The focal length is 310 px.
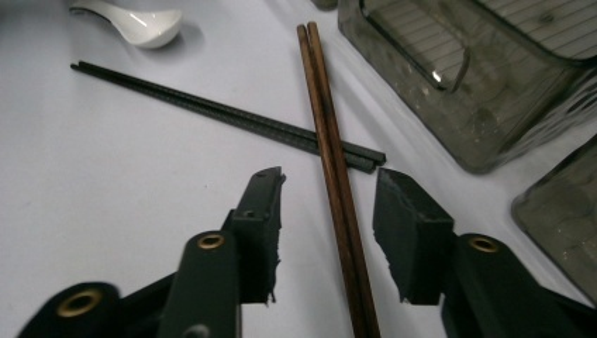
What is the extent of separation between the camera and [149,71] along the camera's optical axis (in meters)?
0.228

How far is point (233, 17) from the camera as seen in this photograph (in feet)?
0.822

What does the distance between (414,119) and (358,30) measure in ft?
0.234

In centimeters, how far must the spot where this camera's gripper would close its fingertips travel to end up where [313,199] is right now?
5.3

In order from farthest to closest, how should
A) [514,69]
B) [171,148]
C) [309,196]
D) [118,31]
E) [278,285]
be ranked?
[118,31], [171,148], [309,196], [278,285], [514,69]

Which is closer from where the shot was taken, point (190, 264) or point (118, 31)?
point (190, 264)

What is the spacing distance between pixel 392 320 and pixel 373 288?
15 millimetres

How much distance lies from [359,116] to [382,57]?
0.040 m

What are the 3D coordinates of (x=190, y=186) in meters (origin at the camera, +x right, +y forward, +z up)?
(-0.062, 0.176, -0.010)

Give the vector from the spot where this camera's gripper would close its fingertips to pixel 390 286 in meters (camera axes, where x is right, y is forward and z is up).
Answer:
(0.033, 0.027, -0.047)

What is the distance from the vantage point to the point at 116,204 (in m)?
0.175

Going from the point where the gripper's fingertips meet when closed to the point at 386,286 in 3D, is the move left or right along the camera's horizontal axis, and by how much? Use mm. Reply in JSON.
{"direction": "right", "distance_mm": 31}

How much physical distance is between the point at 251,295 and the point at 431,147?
0.459ft

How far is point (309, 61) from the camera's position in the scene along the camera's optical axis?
200 millimetres

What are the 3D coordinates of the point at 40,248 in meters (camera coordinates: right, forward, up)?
(-0.141, 0.166, -0.043)

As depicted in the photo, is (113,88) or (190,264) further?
(113,88)

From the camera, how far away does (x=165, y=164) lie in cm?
18.5

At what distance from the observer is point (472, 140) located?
148 mm

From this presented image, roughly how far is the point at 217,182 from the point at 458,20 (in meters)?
0.140

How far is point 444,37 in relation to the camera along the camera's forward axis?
13.5cm

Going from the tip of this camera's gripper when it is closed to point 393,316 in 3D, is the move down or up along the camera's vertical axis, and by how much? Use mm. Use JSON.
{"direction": "down", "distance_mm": 58}

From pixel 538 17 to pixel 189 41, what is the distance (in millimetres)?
258

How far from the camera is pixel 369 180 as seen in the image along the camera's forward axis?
16.7 cm

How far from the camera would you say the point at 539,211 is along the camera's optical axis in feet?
0.430

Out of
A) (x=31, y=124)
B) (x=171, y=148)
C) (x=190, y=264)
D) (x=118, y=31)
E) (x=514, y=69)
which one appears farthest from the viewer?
(x=118, y=31)

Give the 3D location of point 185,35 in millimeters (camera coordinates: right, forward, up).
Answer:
(-91, 245, 107)

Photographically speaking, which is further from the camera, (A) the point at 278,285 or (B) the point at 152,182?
(B) the point at 152,182
